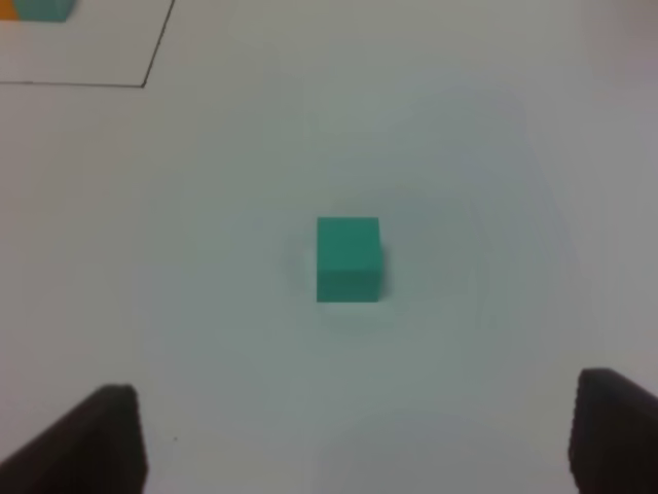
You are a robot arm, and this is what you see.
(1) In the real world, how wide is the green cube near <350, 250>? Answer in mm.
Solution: 40 mm
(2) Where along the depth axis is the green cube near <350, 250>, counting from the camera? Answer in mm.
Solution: 389 mm
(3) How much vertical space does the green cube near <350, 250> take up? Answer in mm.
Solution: 35 mm
